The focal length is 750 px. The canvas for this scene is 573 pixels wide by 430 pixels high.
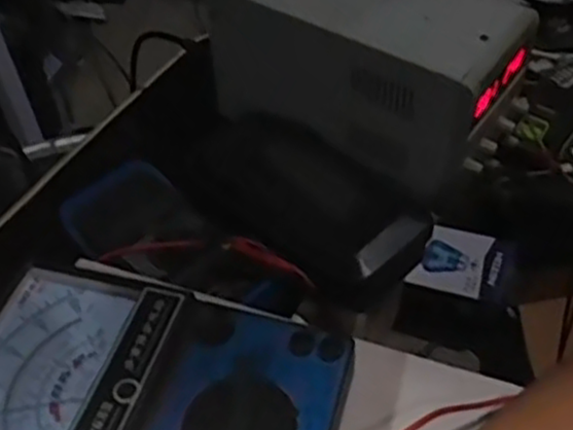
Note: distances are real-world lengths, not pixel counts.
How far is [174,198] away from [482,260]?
402 mm

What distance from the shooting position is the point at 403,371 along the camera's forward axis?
362 mm

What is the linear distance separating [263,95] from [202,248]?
0.546ft

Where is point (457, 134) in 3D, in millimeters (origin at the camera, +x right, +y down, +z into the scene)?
(136, -64, 598)

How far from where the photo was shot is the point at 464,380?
354 mm

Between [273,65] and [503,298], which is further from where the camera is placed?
[503,298]

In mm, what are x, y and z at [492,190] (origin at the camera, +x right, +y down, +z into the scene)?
(234, -28, 852)

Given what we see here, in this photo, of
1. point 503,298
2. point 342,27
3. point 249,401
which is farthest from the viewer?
point 503,298

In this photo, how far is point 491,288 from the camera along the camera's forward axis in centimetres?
85.9

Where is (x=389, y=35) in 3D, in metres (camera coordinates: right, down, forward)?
(0.081, -0.141, 0.588)

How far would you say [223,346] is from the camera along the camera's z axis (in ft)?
1.091

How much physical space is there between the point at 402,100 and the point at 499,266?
344 millimetres

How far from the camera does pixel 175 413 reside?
31.1cm

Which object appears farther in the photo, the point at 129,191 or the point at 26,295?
the point at 129,191

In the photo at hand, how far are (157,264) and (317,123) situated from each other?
0.191 metres

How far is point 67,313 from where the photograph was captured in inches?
13.77

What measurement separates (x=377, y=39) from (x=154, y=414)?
37.4 cm

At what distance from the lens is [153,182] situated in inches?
25.66

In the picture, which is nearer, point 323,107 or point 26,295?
point 26,295

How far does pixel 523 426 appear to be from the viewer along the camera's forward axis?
25.1 cm

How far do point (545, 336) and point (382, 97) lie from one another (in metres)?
0.369

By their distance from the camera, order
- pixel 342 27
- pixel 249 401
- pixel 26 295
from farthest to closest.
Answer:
pixel 342 27 > pixel 26 295 > pixel 249 401

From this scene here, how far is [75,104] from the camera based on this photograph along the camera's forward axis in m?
1.417
